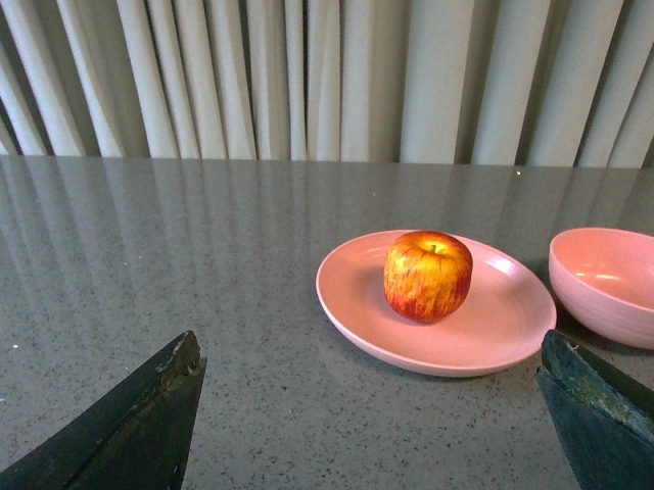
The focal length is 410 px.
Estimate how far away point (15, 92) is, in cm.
68.9
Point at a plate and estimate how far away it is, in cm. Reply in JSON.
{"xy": [347, 296], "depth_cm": 35.9}
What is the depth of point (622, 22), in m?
0.602
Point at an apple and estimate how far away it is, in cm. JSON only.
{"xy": [428, 277], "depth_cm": 29.9}
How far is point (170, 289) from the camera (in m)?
0.382
